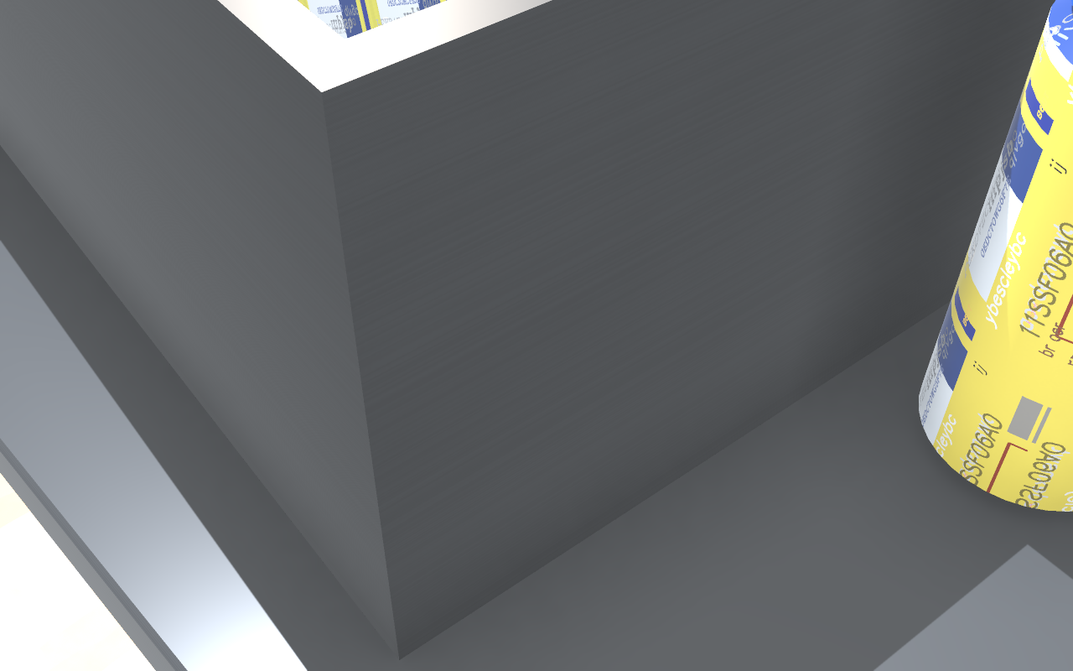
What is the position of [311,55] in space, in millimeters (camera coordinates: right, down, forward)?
(-36, -45, 197)

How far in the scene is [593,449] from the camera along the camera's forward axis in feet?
1.020

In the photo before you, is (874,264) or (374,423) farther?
(874,264)

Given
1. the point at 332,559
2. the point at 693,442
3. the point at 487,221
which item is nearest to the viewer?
the point at 487,221

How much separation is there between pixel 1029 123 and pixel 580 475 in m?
0.136

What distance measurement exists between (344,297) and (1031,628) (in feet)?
0.677

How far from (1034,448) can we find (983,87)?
0.318 ft

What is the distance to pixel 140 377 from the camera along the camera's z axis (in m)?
0.378

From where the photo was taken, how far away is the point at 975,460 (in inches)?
13.36

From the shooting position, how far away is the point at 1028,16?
32.3 centimetres

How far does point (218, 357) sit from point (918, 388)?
0.208 meters

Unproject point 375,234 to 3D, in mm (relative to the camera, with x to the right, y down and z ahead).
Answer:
(-28, -18, 216)

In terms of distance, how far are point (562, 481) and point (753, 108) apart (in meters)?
0.104

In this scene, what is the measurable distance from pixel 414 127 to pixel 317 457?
0.354ft

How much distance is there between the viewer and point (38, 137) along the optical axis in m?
0.392

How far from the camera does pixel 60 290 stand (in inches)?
15.95

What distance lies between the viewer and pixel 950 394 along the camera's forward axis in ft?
1.114

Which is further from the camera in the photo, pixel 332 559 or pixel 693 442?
pixel 693 442

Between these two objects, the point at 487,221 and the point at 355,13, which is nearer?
the point at 487,221

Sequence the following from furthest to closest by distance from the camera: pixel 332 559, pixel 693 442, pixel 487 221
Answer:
pixel 693 442, pixel 332 559, pixel 487 221

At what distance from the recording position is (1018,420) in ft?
1.054

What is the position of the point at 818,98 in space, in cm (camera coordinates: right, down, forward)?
(6.4, -5.4, 28.2)

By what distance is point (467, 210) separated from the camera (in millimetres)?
228
